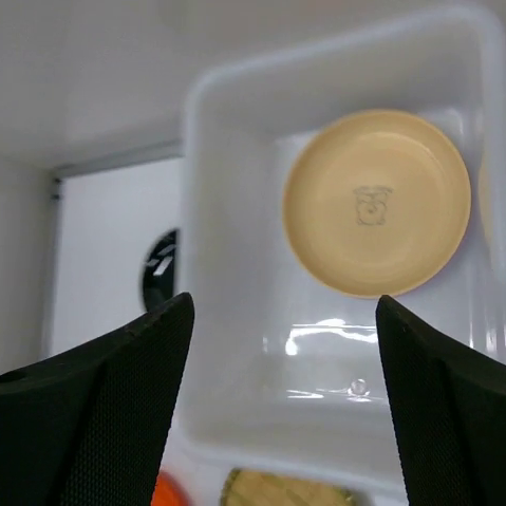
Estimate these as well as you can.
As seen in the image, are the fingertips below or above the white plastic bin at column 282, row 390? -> above
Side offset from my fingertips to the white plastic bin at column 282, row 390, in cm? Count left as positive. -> 1.5
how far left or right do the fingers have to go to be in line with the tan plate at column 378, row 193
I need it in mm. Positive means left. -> -91
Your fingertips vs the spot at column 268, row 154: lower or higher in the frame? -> lower
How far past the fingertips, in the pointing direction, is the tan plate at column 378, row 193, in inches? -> 10.2
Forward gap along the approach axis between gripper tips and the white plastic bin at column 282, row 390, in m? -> 0.105
